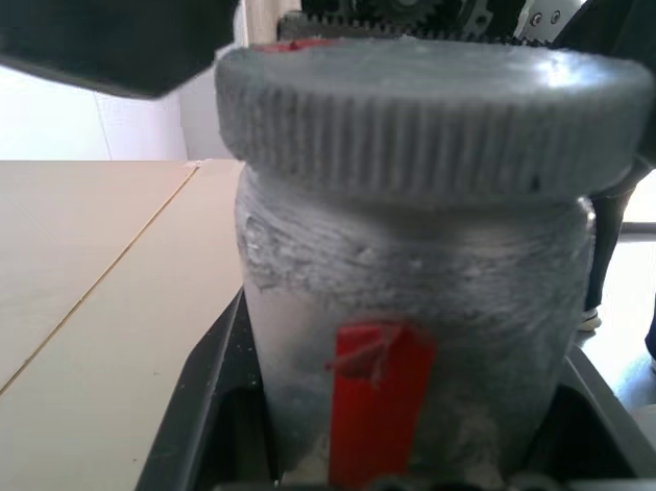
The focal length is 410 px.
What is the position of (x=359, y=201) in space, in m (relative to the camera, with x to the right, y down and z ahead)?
(0.004, -0.006, 0.054)

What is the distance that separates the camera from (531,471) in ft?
0.21

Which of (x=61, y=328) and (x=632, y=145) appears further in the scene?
(x=61, y=328)

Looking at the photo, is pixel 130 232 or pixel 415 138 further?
pixel 130 232

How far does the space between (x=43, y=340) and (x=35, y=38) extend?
30.8cm

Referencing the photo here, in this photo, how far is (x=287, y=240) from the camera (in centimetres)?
6.0

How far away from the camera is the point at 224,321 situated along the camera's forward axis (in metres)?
0.07

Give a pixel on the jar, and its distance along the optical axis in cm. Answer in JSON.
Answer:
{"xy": [413, 308], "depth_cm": 5.8}

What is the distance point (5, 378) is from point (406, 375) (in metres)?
0.32

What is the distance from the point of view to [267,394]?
0.203 ft

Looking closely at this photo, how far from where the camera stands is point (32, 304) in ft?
1.13

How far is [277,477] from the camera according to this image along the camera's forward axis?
65 mm

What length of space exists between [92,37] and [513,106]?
0.239ft

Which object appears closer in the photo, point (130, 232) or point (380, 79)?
point (380, 79)

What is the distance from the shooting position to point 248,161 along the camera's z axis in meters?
0.06

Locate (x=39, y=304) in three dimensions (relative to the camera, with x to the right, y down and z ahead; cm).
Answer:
(-24.5, 5.1, 34.5)

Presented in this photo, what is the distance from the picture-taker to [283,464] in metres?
0.07

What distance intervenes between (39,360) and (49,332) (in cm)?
3.2
